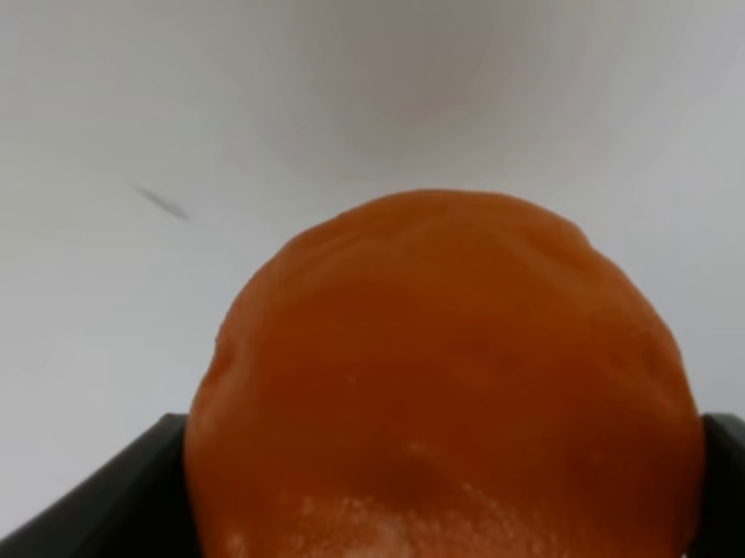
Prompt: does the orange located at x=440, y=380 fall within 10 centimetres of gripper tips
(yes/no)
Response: yes

